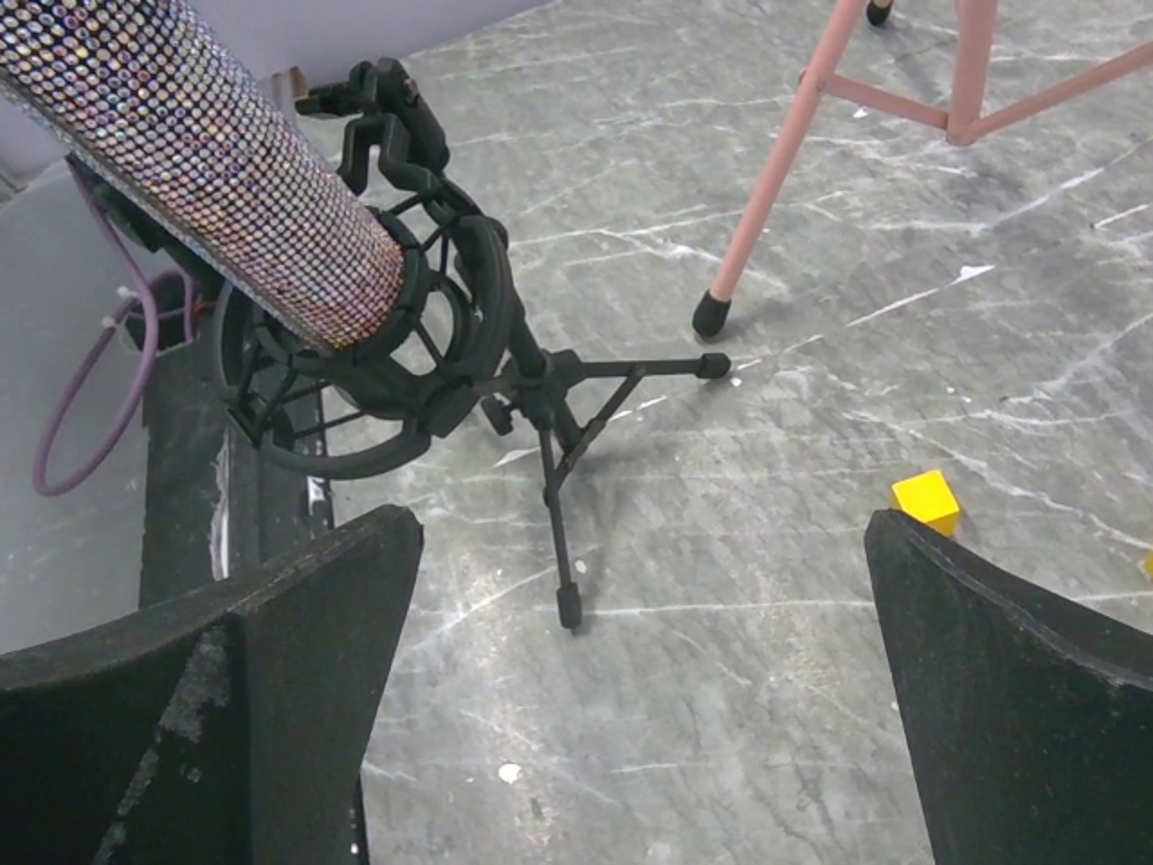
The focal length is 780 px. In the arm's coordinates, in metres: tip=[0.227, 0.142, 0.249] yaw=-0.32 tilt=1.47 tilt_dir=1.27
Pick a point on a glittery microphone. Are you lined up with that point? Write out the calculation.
Glittery microphone: at (114, 67)
Where the gripper would land if lowered vertically: (753, 774)
Offset right in the image: about -0.090 m
Offset up in the image: about 0.072 m
Image right, in the arm's axes = (cos(yaw), sin(yaw)) = (cos(-0.32), sin(-0.32)) = (0.949, -0.315)
Image up, in the arm's axes = (-sin(yaw), cos(yaw)) = (0.315, 0.949)
Move = offset right * image right + offset up * image up = -0.090 * (0.949, -0.315) + 0.072 * (0.315, 0.949) = (-0.063, 0.097) m
Target = tip + move = (0.227, 0.142) + (-0.063, 0.097) = (0.164, 0.239) m
Length of the move = sqrt((-0.063)^2 + 0.097^2) = 0.116 m
Lined up (within 0.02 m)? 0.116 >= 0.02, so no
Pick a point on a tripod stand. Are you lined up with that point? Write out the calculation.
Tripod stand: at (426, 400)
Where the gripper would land if lowered vertically: (753, 774)
Offset right in the image: about -0.072 m
Offset up in the image: about 0.065 m
Image right, in the arm's axes = (cos(yaw), sin(yaw)) = (cos(-0.32), sin(-0.32)) = (0.949, -0.315)
Image up, in the arm's axes = (-sin(yaw), cos(yaw)) = (0.315, 0.949)
Move = offset right * image right + offset up * image up = -0.072 * (0.949, -0.315) + 0.065 * (0.315, 0.949) = (-0.048, 0.084) m
Target = tip + move = (0.227, 0.142) + (-0.048, 0.084) = (0.179, 0.226) m
Length of the move = sqrt((-0.048)^2 + 0.084^2) = 0.097 m
Lined up (within 0.02 m)? 0.097 >= 0.02, so no
